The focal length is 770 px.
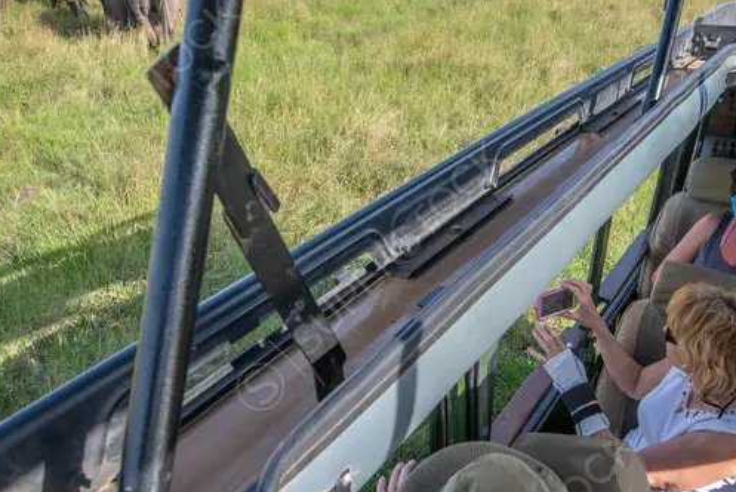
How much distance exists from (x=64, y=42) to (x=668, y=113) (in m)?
11.1

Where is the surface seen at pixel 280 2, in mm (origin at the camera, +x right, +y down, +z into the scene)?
(-1502, -4469, 15325)

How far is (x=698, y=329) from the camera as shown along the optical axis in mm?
2145

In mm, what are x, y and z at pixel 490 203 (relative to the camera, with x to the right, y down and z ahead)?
(367, -123, 2270)

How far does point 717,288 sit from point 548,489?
3.90 feet

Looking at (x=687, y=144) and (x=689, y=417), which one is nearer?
(x=689, y=417)

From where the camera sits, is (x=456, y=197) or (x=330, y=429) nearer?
(x=330, y=429)

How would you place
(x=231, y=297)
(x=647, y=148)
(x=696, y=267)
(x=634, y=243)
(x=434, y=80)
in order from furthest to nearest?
(x=434, y=80)
(x=634, y=243)
(x=696, y=267)
(x=647, y=148)
(x=231, y=297)

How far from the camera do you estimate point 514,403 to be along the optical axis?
2584 millimetres

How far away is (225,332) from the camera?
1.40 metres

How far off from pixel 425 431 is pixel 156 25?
11872 mm

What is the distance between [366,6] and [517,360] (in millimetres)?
11862

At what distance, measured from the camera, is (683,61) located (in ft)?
12.5

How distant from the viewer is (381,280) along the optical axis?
1.87 meters

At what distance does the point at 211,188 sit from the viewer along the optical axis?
3.08 ft

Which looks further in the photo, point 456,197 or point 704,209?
point 704,209

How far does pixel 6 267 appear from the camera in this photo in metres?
5.60

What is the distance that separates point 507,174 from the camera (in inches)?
99.5

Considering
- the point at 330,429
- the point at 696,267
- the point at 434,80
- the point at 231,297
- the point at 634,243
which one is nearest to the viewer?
the point at 330,429

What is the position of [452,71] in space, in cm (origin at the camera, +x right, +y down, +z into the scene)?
(111, -219, 999)

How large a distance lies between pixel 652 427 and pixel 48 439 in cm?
186

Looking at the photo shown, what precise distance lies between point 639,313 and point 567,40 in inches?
385

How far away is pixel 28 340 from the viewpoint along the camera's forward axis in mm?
4630
